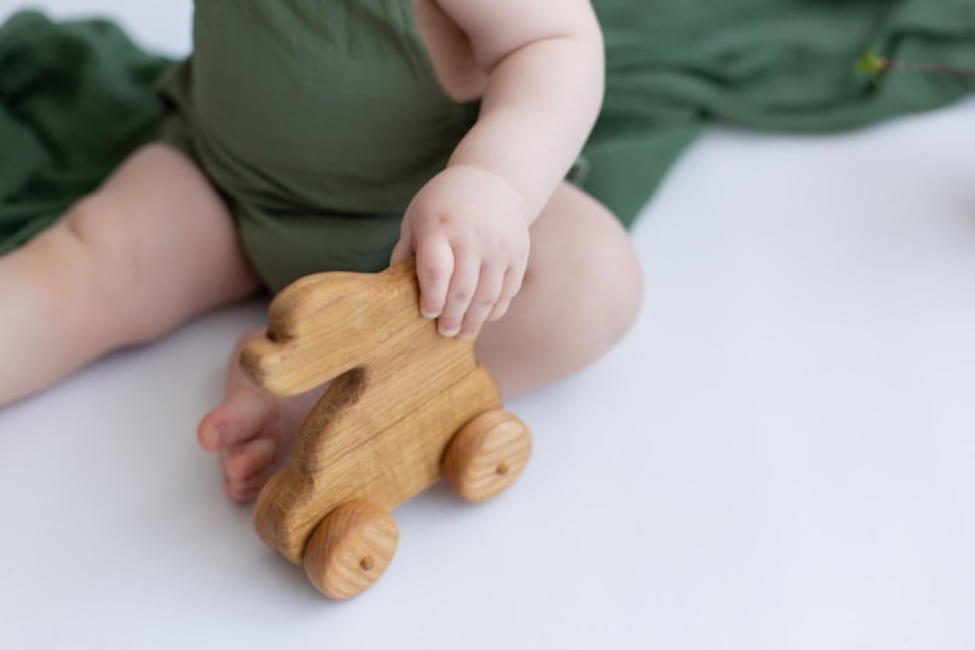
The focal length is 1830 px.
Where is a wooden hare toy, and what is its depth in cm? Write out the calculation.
Position in the image: (371, 423)
Edge pixels: (355, 594), (387, 270)
Size in pixels = √((387 - 355)² + (594 - 270)²) = 326 px
Real size ≈ 13.0 cm
Distance = focal length · real size / size in pixels = 1830 · 13.0 / 326 = 73.0 cm
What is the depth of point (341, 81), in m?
0.815
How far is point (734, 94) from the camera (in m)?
1.023
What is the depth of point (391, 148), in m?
0.835
